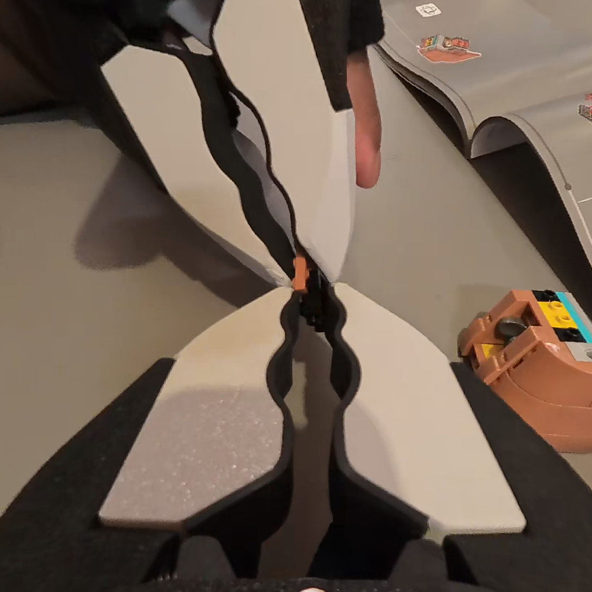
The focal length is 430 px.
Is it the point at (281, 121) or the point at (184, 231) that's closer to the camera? the point at (281, 121)
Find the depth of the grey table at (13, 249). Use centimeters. 24.3 cm
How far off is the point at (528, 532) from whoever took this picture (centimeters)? 6.0 cm
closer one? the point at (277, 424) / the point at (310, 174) the point at (277, 424)
